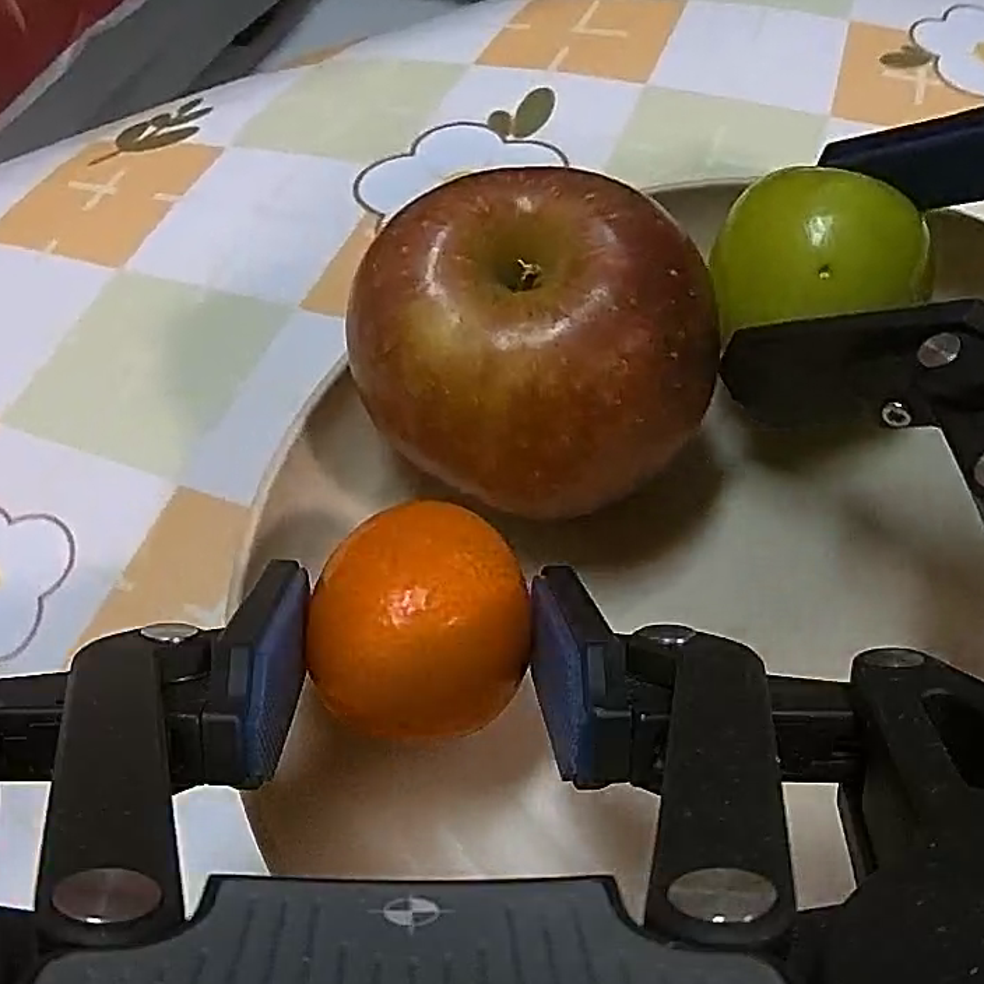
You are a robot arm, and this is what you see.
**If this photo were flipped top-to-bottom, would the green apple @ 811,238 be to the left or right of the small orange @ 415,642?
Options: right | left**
right

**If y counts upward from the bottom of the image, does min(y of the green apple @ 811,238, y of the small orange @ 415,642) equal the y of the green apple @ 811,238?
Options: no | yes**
no

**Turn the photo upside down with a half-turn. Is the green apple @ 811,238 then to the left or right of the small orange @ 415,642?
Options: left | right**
left

